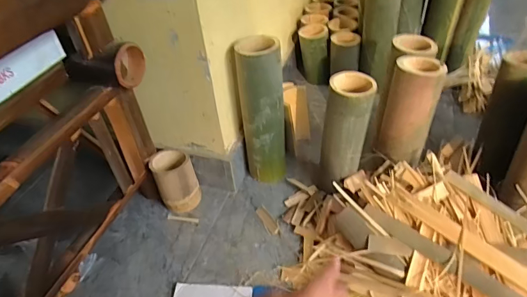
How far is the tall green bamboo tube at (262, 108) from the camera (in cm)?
84.3
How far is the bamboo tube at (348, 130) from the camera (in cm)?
77.7
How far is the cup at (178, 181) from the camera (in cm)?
85.7
